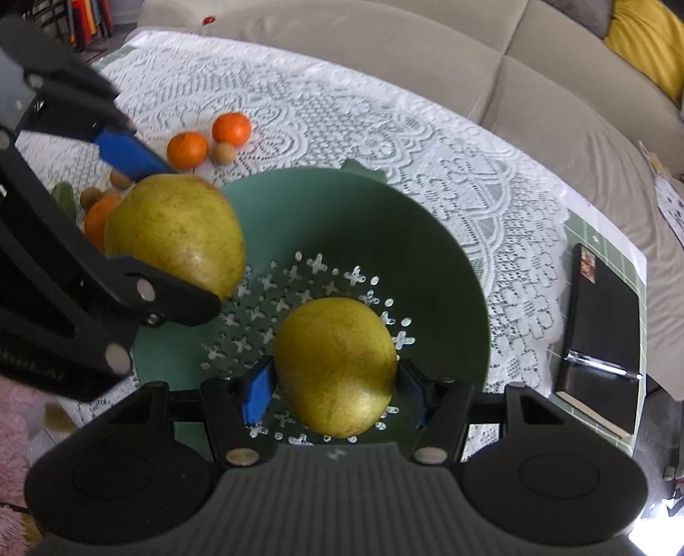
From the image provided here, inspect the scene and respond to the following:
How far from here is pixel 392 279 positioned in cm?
24.0

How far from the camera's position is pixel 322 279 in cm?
25.7

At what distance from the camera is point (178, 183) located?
117 millimetres

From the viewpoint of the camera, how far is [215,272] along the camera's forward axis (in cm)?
12.1

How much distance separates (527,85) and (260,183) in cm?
77.5

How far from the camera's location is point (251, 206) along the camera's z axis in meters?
0.208

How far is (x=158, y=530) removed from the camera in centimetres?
3.3

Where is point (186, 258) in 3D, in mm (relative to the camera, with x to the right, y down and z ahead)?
(-56, -11, 111)

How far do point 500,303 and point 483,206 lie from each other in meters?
0.121

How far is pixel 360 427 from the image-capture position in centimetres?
12.4

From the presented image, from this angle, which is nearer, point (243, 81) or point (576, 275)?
point (576, 275)

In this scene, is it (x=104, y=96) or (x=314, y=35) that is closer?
(x=104, y=96)

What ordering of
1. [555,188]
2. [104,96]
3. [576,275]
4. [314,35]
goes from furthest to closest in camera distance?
[314,35]
[555,188]
[576,275]
[104,96]

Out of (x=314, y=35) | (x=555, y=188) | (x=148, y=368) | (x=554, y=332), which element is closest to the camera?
(x=148, y=368)

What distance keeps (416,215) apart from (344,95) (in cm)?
30.6

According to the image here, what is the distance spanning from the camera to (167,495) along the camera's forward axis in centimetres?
4.1

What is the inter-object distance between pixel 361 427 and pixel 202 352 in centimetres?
13.5

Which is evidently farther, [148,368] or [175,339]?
[175,339]

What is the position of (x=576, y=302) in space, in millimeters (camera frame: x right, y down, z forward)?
(259, 15, 276)

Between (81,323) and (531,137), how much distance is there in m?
0.638

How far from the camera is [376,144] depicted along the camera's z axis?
13.81 inches

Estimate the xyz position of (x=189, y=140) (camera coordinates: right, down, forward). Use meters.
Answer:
(-0.148, -0.148, 0.273)

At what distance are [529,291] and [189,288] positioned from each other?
30.6 cm
